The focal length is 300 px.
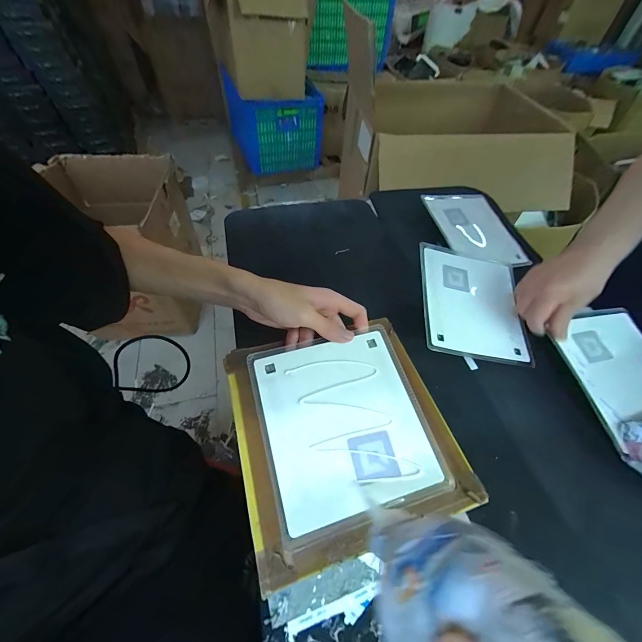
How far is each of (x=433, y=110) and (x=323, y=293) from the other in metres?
0.97

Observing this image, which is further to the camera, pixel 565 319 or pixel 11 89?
pixel 11 89

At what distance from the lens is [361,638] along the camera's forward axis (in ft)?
0.80

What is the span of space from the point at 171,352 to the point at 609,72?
9.603 ft

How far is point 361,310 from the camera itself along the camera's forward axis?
33.6 cm

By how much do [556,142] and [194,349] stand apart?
1.26 metres

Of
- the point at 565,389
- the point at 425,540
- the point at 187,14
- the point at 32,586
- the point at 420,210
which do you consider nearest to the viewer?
the point at 425,540

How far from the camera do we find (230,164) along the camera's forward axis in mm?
1919

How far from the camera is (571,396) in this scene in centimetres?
38.1

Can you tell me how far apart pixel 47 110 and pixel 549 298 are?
1894 mm

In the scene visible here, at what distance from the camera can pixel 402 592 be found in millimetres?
135

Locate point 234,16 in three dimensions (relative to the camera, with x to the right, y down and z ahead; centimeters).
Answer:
(-33.4, -117.8, 114.5)

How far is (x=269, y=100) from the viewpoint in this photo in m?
1.50

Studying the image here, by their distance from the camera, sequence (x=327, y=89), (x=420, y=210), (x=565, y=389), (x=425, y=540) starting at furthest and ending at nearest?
(x=327, y=89) → (x=420, y=210) → (x=565, y=389) → (x=425, y=540)

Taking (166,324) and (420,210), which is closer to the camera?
(420,210)

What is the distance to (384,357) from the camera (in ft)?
1.06

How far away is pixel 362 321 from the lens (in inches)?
13.30

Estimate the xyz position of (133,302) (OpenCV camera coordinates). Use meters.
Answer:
(-0.658, -0.064, 1.036)

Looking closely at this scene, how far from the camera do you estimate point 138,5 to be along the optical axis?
73.96 inches

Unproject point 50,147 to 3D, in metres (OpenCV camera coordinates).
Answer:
(-1.186, -0.764, 1.299)

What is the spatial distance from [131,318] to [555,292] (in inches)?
48.47

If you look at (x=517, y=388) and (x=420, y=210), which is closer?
(x=517, y=388)

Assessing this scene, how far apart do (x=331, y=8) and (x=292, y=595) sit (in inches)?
92.07
